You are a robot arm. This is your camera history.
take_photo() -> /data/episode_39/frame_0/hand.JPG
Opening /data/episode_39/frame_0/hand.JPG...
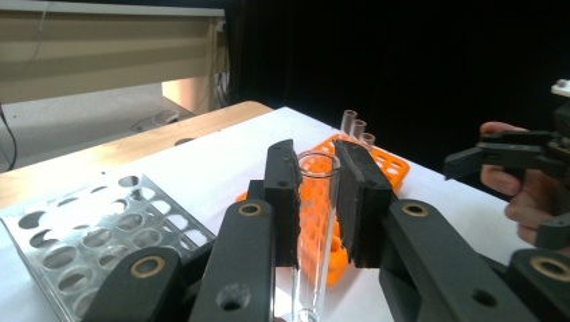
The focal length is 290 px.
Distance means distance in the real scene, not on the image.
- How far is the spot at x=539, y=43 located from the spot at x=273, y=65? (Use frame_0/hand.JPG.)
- 40 inches
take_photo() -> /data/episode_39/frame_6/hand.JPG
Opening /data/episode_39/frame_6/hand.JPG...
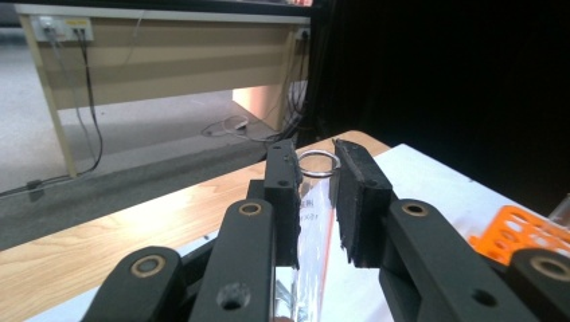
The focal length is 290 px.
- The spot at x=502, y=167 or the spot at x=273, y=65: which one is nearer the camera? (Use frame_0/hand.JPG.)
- the spot at x=502, y=167
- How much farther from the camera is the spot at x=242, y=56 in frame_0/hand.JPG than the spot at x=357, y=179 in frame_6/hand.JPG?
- 53 inches
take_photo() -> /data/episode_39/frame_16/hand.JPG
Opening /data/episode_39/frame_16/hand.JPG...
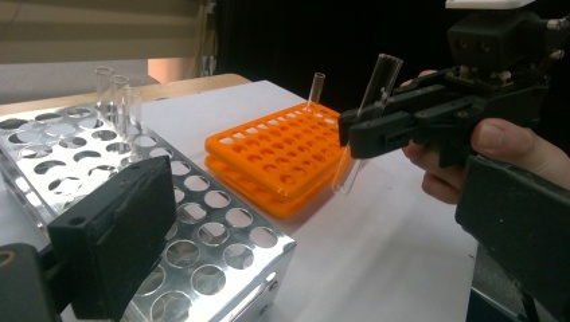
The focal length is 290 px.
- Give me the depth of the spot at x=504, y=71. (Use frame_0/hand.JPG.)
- 34 inches
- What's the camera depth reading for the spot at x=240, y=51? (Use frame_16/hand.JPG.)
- 57 inches
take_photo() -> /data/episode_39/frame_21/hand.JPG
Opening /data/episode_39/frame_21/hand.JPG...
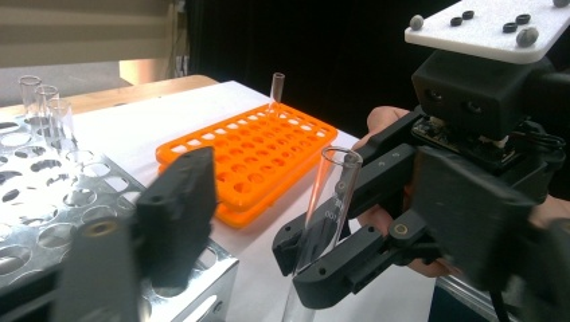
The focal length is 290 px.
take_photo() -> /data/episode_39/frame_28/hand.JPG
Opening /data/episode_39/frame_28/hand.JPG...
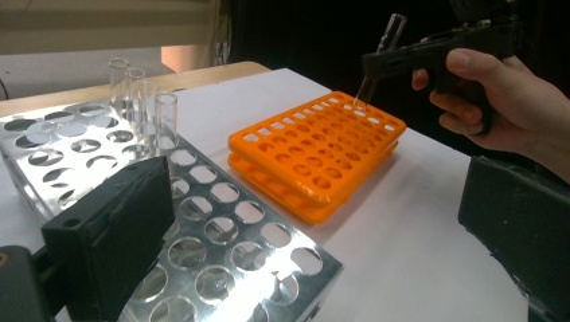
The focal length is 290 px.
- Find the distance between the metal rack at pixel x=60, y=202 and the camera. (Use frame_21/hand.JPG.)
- 8 inches
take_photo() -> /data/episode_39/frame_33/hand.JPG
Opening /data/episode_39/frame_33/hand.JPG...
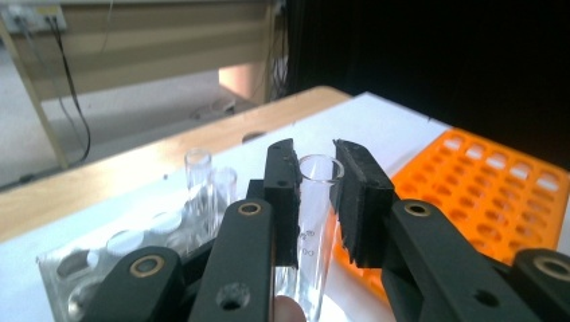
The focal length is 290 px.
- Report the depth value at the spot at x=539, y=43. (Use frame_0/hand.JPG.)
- 32 inches
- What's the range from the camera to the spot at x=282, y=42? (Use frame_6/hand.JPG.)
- 64 inches
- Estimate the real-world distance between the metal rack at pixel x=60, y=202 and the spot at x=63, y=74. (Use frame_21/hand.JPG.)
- 90 inches
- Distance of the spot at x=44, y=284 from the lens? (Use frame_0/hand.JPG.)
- 7 inches
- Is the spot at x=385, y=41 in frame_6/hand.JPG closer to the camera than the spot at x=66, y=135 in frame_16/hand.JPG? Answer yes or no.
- no
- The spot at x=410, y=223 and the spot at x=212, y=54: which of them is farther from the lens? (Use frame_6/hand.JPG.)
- the spot at x=212, y=54
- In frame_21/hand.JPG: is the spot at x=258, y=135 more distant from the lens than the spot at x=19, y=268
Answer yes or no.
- yes
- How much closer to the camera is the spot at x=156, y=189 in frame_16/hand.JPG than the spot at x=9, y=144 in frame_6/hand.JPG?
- 55 inches
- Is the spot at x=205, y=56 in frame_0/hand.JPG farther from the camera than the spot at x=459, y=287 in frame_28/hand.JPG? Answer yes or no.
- yes
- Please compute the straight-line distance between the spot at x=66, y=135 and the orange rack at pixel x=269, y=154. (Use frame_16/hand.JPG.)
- 7 inches
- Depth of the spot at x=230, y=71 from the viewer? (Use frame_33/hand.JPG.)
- 79 inches
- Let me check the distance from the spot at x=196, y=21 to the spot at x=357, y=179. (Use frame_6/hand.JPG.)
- 56 inches
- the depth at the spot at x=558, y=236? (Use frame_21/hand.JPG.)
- 2 inches
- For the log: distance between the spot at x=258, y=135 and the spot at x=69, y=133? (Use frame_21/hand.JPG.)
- 8 inches
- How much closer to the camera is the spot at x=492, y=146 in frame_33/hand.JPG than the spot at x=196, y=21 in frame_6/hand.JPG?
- 39 inches
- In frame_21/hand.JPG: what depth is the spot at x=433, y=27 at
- 5 inches
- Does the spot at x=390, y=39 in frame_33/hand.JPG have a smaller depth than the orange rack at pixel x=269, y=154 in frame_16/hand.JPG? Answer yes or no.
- no
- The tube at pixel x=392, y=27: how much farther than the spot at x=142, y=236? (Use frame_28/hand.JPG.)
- 8 inches
